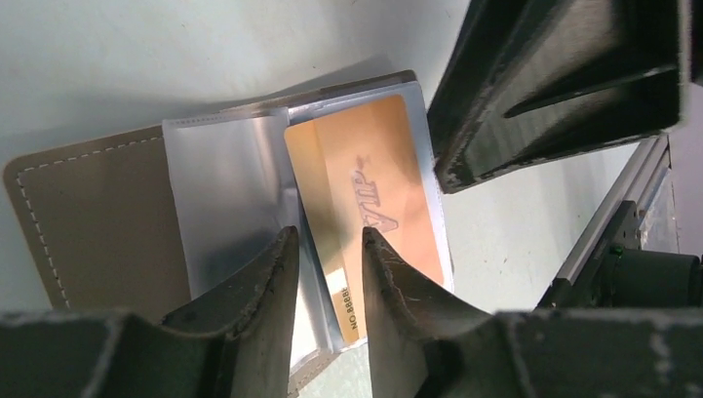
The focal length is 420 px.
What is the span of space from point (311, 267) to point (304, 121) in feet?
0.172

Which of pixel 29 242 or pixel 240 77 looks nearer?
pixel 29 242

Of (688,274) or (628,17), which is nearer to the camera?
(628,17)

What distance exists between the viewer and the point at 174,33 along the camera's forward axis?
0.407ft

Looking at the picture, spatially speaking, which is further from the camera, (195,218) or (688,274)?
(688,274)

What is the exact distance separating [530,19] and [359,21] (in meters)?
0.075

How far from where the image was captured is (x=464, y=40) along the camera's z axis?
0.530ft

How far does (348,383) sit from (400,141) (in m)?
0.104

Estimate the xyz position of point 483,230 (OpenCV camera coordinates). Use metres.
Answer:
(0.078, 0.019, 0.253)

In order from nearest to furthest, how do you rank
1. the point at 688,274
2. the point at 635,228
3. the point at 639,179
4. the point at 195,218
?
the point at 195,218 → the point at 688,274 → the point at 635,228 → the point at 639,179

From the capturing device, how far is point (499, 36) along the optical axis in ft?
0.523

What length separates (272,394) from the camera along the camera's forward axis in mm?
84

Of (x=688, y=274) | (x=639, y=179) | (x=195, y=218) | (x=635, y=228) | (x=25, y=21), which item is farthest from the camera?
(x=639, y=179)

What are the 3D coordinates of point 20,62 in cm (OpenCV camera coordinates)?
(-8.2, -3.4, 9.8)

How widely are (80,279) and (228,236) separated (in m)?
0.043

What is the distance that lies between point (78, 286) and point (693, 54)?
0.197 metres

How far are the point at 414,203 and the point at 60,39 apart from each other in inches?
5.06

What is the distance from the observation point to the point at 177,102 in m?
0.126

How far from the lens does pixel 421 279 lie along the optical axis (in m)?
0.098

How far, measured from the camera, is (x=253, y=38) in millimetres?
143

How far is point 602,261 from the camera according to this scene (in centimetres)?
36.9

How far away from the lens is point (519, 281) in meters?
0.287

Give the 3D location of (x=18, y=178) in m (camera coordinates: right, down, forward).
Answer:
(-0.082, -0.005, 0.099)
